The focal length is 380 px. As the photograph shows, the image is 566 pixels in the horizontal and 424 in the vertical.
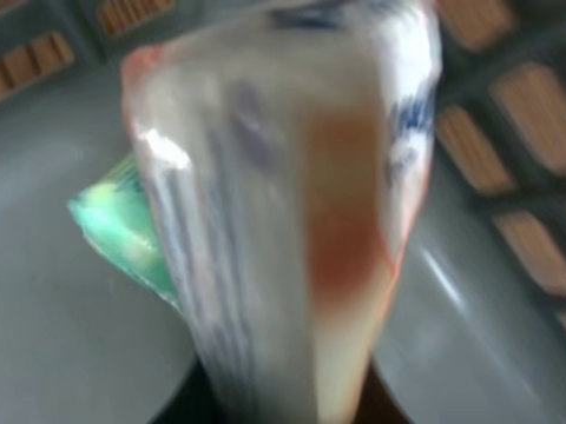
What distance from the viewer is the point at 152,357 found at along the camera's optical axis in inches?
4.36

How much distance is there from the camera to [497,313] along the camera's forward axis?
13.1 cm

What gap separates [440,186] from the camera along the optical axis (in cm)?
12.6

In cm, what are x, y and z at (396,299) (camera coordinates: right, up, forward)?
(3.7, -2.9, 12.7)

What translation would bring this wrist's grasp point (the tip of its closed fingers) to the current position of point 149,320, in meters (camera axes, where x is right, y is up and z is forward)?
(-0.033, 0.002, 0.016)

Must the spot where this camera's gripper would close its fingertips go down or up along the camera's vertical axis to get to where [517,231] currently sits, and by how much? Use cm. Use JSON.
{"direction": "up", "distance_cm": 2.8}

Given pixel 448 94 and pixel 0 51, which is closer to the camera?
pixel 0 51

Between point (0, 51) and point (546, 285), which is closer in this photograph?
point (0, 51)

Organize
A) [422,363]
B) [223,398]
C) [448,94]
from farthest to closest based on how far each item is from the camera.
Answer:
[422,363]
[448,94]
[223,398]

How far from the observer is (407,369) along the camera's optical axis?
0.13 m

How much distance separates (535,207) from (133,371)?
0.12 m

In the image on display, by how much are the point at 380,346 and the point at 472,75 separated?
3.29 inches

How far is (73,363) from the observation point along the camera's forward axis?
4.18 inches

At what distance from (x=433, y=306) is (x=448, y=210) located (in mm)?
32

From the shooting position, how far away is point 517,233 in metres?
0.12

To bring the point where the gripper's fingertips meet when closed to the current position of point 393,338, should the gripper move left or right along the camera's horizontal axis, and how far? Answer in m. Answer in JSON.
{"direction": "right", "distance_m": 0.042}

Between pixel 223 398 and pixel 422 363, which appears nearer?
pixel 223 398

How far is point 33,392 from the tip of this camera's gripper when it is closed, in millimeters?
67

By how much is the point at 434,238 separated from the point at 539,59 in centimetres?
6.2

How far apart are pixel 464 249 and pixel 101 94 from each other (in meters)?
0.12

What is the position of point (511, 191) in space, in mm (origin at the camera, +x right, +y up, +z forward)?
(62, 6, 108)

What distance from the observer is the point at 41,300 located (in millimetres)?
106

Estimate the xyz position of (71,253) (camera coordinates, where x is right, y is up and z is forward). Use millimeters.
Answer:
(-62, -12, 108)

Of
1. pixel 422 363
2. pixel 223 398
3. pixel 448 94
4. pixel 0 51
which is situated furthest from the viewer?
pixel 422 363

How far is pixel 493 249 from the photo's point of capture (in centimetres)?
12.4

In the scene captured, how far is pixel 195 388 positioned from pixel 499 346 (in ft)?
0.37

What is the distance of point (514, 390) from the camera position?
0.13 meters
